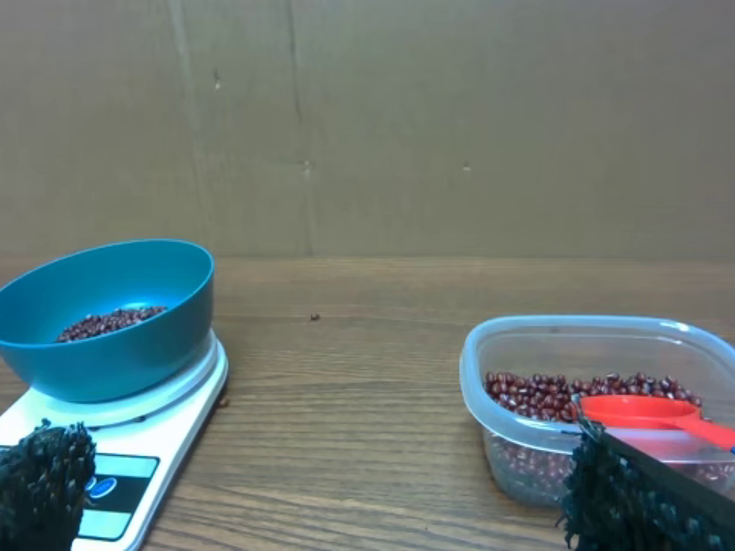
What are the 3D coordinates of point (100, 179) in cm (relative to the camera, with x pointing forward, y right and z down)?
(64.9, -36.3, -13.0)

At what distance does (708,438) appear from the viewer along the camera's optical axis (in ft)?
0.77

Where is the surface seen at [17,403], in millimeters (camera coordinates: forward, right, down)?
(364, -270, 99)

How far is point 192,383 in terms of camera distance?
1.185ft

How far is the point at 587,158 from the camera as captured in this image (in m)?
0.56

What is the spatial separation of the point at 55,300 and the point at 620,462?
44.2 centimetres

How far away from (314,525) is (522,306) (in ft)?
1.01

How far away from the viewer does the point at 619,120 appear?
542mm

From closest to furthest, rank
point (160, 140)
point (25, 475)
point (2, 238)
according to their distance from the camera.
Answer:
point (25, 475), point (160, 140), point (2, 238)

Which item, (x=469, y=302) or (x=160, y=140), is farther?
(x=160, y=140)

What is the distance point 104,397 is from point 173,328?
2.61 inches

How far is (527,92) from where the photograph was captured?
1.775 feet

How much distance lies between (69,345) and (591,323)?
0.34 metres

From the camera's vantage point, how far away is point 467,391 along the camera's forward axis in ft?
0.93

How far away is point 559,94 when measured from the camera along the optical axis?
538mm

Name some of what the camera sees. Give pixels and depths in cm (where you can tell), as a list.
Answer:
- cardboard wall [340,123]: 57.9 cm
- white scale [149,429]: 33.2 cm
- clear plastic tub [535,466]
- blue bowl [103,316]: 42.1 cm

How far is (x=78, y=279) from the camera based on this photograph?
416 mm

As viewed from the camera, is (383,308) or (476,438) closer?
(476,438)
